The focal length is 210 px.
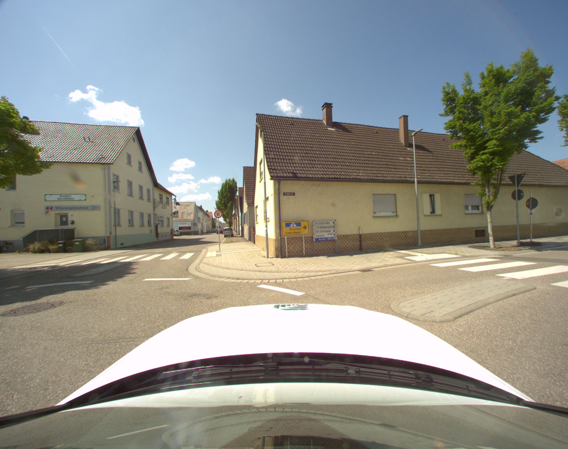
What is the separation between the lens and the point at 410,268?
23.3ft

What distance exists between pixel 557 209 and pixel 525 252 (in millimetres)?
12834

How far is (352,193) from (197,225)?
52634 millimetres

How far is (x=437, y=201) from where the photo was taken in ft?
43.0

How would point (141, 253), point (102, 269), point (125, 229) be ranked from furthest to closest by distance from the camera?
point (125, 229), point (141, 253), point (102, 269)

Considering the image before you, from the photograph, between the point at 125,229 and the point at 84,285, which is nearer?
the point at 84,285

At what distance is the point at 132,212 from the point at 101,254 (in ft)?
30.4

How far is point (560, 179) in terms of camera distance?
1689 centimetres

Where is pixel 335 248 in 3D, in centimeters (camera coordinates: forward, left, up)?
(1110, -248, -129)

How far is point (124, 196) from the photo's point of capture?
22626 mm

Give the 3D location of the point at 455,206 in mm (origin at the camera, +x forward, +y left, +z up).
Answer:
(13562, -10691, 1046)

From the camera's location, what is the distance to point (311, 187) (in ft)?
35.2

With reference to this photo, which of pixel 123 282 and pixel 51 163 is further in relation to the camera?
pixel 51 163

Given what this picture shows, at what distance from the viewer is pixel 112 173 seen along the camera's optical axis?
20.6 metres

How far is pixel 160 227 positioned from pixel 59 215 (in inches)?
540

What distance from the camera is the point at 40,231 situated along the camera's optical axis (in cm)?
1724

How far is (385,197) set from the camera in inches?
482

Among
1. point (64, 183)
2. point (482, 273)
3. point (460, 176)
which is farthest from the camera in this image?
point (64, 183)

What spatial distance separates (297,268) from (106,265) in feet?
29.6

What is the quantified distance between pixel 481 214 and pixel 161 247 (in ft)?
86.7

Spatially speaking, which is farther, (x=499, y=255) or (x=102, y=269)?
(x=499, y=255)

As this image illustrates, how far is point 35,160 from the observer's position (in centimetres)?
859

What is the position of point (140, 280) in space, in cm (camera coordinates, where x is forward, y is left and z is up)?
(695, 482, -183)
